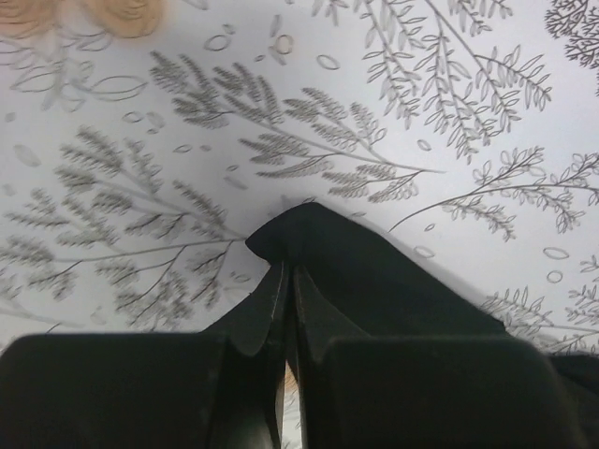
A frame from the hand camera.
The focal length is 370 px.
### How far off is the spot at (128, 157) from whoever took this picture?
14.3 centimetres.

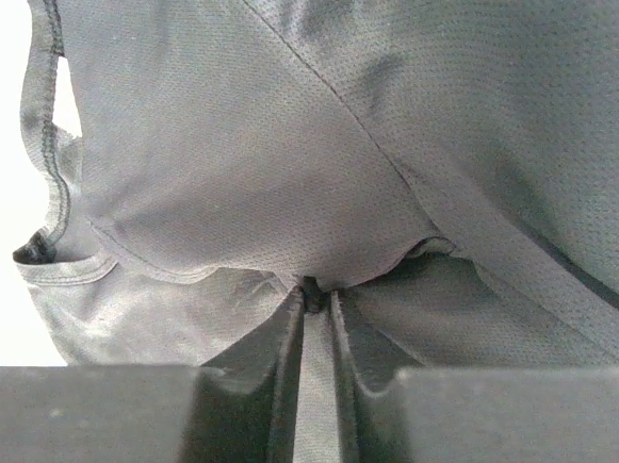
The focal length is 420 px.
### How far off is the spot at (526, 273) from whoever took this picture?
10.6 centimetres.

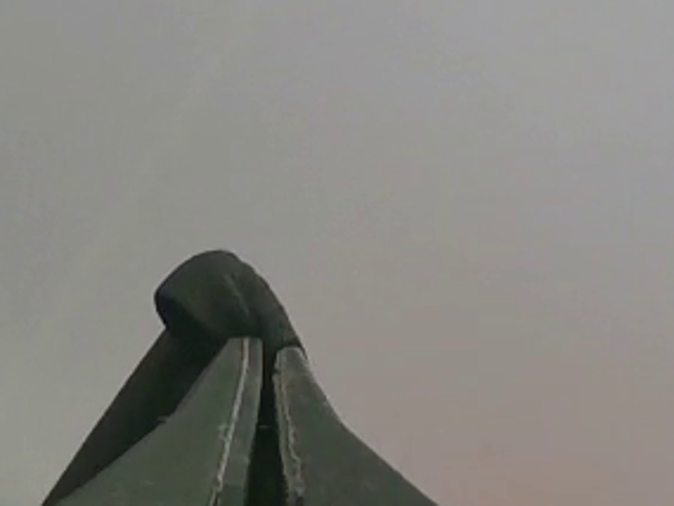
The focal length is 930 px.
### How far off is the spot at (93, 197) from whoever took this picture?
65.8 centimetres.

